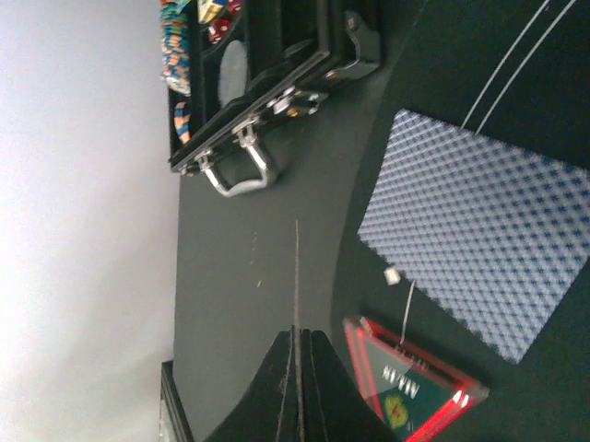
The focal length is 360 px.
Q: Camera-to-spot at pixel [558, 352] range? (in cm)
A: 10.6cm
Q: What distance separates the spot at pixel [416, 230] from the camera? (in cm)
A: 15.0cm
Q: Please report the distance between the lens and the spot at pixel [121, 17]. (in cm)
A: 47.1cm
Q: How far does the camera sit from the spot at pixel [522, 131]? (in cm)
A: 11.3cm
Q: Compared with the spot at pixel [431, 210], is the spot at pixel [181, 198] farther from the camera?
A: Yes
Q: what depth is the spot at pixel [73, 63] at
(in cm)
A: 46.4cm
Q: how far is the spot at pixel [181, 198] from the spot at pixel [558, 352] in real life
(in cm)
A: 47.1cm
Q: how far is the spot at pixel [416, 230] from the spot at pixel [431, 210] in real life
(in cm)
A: 1.2cm
